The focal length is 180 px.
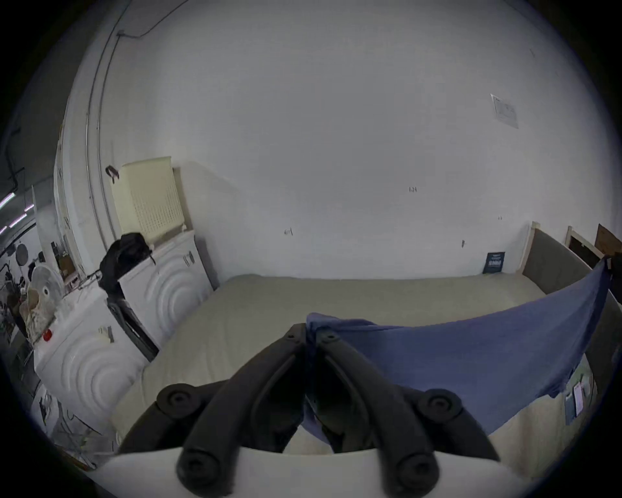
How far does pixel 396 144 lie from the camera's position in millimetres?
682

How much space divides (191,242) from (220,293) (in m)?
0.369

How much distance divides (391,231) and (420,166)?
0.351 metres

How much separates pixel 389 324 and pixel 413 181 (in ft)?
2.110

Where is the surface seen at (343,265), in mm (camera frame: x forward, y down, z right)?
(989, 86, 176)

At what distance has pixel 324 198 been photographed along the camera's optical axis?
86.1cm

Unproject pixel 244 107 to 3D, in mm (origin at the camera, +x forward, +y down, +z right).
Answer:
(718, -733, -347)

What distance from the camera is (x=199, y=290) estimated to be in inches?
39.48

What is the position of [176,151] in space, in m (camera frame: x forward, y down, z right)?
(0.883, -0.648, -0.896)

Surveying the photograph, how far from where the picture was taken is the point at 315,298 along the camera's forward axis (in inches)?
33.93

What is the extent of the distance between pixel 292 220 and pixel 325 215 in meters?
0.178

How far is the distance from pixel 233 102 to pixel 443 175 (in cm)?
112.5

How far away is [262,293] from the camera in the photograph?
0.926 meters

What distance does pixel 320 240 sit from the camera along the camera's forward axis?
0.955 meters

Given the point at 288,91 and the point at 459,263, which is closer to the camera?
the point at 288,91

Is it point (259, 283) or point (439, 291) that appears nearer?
point (439, 291)

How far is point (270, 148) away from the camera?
80.1 cm

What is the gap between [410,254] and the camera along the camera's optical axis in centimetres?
88.4

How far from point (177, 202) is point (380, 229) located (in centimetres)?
119.9

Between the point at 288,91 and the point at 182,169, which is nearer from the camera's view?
the point at 288,91

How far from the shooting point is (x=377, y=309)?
2.413 feet
